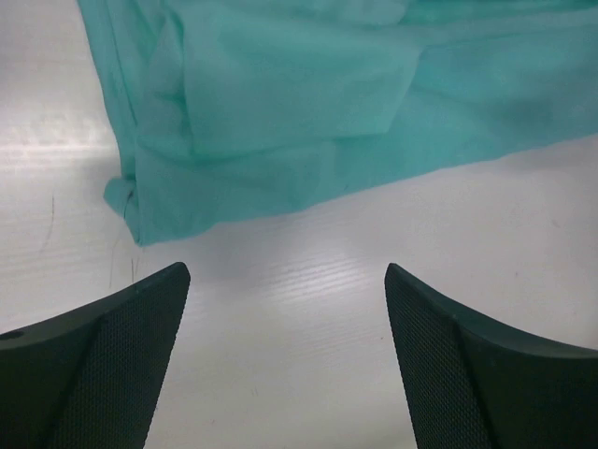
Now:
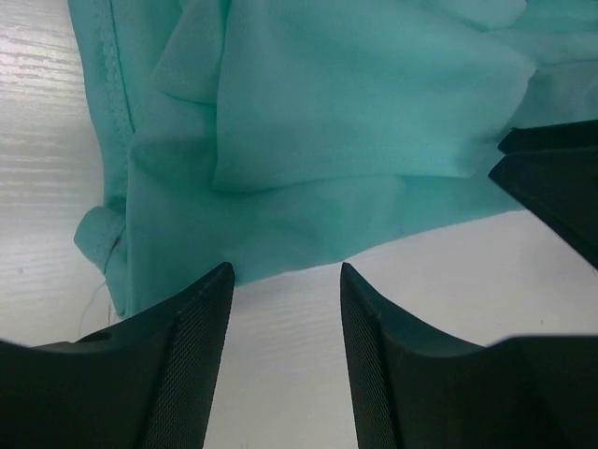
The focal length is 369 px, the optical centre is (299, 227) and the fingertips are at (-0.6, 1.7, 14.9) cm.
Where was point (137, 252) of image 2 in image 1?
[145, 204]
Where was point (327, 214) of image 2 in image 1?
[283, 175]
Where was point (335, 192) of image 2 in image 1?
[286, 156]
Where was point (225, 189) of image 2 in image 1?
[203, 157]
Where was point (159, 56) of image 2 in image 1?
[146, 71]
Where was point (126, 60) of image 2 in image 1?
[128, 82]
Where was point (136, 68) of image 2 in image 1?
[134, 88]
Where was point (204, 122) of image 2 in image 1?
[181, 111]
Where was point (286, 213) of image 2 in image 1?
[253, 175]
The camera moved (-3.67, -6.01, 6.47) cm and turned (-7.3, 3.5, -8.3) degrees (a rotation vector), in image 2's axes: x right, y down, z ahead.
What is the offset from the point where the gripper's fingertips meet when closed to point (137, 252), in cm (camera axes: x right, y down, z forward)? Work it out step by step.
In image 1: (145, 204)
Lens distortion: small
Corrected for the turn = (145, 204) rotated by (7.3, -3.5, 8.3) degrees = (123, 130)
Shift in y = 130 - 252 = -122 px
Pixels from centre = 130 - 227 = -97 px
Depth = (focal length * move down - pixels from centre * move ahead) / shift = (369 * (-6.01) - (-97) * 6.47) / (-122) = (-2217.69 - (-627.59)) / (-122) = -1590.1 / (-122) = 13.0 cm
Right of the camera = (x - centre x) * depth / focal length = (137 - 299) * 13.0 / 369 = -5.7 cm
Down from the camera = (y - centre y) * depth / focal length = (252 - 227) * 13.0 / 369 = 0.9 cm
Offset = (right, down, depth) - fingertips = (-5.7, 0.9, 13.0) - (-0.6, 1.7, 14.9) = (-5.1, -0.8, -1.9) cm
Between the fingers? no
